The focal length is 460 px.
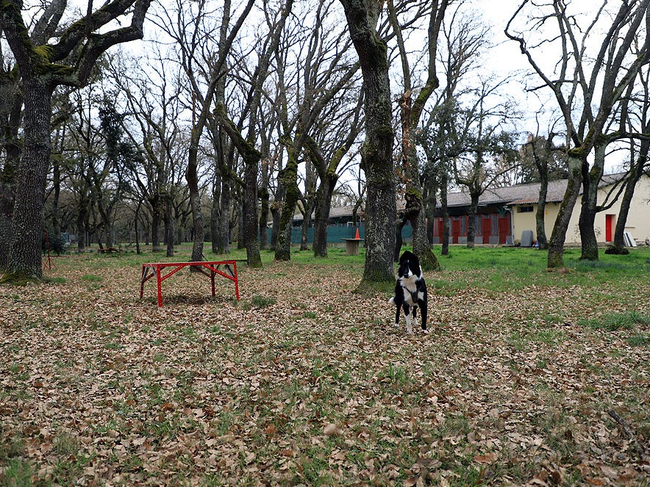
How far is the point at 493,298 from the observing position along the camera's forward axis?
9.59 meters

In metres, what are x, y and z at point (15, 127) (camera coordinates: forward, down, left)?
(14.84, -3.85, 10.25)

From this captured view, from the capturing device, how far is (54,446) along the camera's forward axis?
3.42 meters

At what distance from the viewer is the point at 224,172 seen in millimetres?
21455

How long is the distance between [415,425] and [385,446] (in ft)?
1.31

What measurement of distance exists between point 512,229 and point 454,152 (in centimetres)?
1631

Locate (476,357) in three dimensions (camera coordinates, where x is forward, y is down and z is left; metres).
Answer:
(5.60, 1.38, -1.83)

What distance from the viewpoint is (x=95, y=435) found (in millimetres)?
3616

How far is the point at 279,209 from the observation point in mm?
30333

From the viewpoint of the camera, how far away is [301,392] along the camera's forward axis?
14.7 feet

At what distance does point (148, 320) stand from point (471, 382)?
5349 millimetres

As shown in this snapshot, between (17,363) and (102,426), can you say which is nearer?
(102,426)

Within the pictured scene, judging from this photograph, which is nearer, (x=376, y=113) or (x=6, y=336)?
(x=6, y=336)

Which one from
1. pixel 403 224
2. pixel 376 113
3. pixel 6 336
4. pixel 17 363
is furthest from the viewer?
pixel 403 224

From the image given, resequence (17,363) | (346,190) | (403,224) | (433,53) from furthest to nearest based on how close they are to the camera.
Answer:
(346,190) > (403,224) > (433,53) > (17,363)

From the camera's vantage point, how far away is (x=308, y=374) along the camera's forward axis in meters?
5.02

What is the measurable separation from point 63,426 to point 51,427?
0.09 meters

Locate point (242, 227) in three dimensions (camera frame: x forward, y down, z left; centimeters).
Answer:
(3456, -123, 630)

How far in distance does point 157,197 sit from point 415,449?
2870cm

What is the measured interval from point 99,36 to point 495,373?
11830 mm

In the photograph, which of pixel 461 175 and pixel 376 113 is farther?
pixel 461 175

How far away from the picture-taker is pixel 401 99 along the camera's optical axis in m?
13.6

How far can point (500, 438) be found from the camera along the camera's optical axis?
356 centimetres
